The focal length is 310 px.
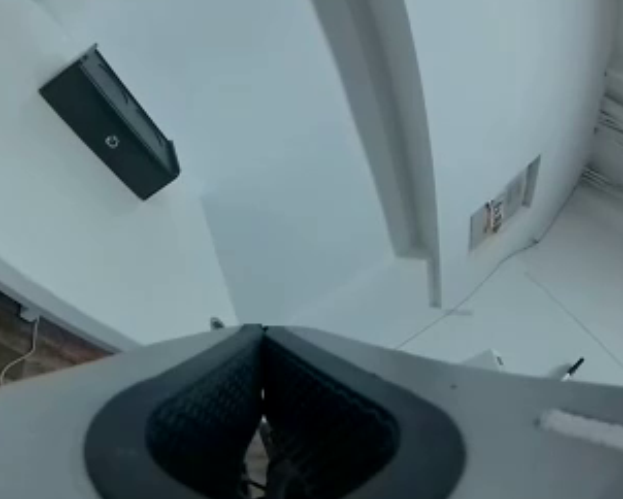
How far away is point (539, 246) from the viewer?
7.288 feet

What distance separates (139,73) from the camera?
1.812 feet

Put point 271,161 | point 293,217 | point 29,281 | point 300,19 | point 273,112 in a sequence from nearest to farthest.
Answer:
point 29,281
point 300,19
point 273,112
point 271,161
point 293,217

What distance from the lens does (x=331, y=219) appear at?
119.7 centimetres

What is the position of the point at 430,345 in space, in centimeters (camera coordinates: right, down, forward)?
(80.7, 66.3, 214.2)

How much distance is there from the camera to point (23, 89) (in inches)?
9.45

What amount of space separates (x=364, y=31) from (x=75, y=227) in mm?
855

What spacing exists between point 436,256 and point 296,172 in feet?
3.168

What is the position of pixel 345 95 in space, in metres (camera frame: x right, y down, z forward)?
(0.114, -0.453, 0.861)

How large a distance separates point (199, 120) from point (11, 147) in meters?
0.555

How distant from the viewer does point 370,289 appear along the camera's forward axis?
1.726 metres

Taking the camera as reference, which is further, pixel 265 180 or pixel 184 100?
pixel 265 180

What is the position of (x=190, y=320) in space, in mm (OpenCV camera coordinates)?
(-165, 105, 421)

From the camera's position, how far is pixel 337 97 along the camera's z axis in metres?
0.852

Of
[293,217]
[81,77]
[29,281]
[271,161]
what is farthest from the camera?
[293,217]

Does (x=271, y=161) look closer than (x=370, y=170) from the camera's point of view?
Yes

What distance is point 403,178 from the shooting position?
4.109ft

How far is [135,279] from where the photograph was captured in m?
0.337

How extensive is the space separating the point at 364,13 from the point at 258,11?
0.304 meters

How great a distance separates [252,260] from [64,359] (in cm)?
74.6

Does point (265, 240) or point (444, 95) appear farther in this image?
point (265, 240)

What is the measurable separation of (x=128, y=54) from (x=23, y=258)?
573mm

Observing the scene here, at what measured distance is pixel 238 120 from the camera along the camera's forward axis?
75.4 cm
